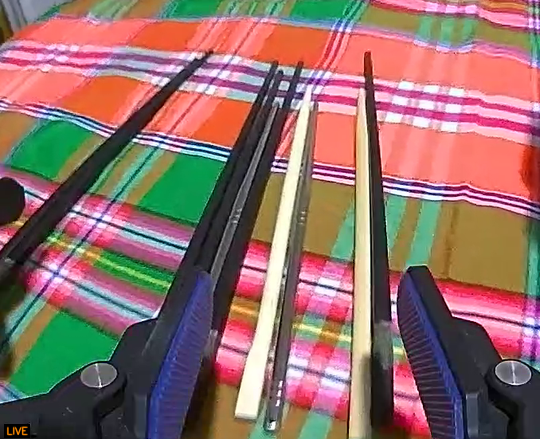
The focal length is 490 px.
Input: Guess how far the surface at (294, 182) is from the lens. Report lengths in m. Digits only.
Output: 0.232
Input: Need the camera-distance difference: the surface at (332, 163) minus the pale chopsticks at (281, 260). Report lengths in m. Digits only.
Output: 0.038
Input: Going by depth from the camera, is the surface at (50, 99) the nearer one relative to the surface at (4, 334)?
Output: no
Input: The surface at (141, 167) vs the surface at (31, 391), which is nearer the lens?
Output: surface at (31, 391)
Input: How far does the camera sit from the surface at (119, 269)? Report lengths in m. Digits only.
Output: 0.213
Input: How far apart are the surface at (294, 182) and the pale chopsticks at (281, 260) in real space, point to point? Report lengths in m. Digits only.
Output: 0.046
